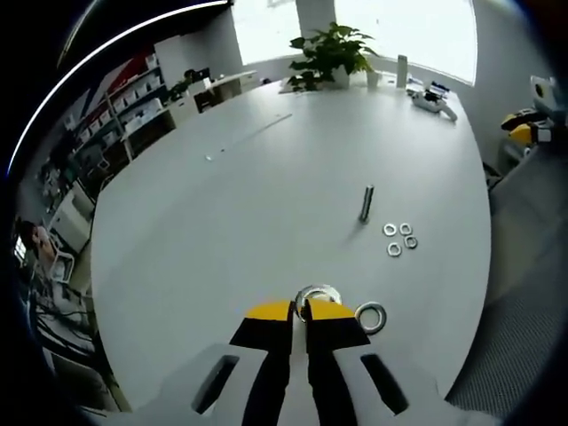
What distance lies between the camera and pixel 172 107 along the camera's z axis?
6.030 feet

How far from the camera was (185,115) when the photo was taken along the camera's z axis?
6.661 feet

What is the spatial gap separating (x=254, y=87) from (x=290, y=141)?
2971 mm

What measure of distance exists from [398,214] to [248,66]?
4.218 m

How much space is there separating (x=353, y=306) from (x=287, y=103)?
70.2cm

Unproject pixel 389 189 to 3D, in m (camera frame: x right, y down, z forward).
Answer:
(0.150, -0.043, 0.276)

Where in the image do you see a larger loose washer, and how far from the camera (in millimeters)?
(370,314), 167 millimeters

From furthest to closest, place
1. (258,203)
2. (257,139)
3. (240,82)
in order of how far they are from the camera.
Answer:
(240,82) → (257,139) → (258,203)

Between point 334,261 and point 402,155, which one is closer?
point 334,261

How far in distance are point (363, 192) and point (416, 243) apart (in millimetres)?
115

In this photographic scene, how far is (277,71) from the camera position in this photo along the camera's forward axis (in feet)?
8.676

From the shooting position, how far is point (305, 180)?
0.312 metres

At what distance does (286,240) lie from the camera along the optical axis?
24.2cm

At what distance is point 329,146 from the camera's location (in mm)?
375

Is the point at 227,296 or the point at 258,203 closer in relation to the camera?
the point at 227,296

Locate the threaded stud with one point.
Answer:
[366, 202]

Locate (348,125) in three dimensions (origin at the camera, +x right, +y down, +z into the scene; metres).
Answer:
(0.136, -0.236, 0.438)

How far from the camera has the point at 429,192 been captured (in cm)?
26.0

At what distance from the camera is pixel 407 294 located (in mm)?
171
